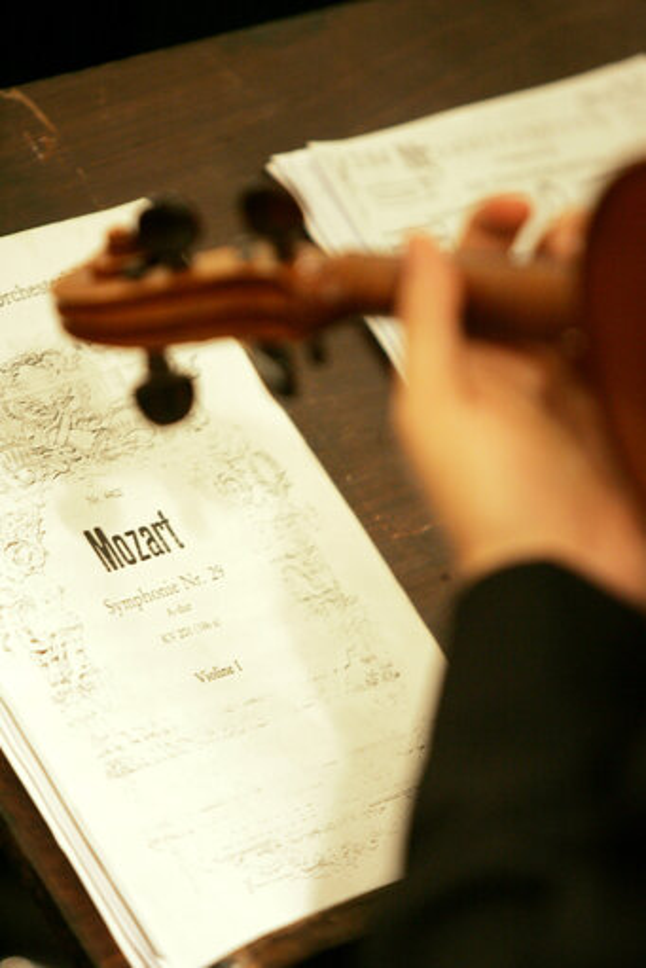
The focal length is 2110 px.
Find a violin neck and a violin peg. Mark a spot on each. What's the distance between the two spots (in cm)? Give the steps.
Violin neck: at (484, 292), depth ≈ 73.4 cm
Violin peg: at (273, 218), depth ≈ 74.4 cm
Difference in the image plane ≈ 7.8 cm
Depth difference = 74.4 - 73.4 = 1.0 cm
Total distance = sqrt(difference in the image plane^2 + depth difference^2) = sqrt(7.8^2 + 1.0^2) = 7.9 cm
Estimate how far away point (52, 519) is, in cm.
83.8
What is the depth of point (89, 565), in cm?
82.9
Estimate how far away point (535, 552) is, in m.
0.660
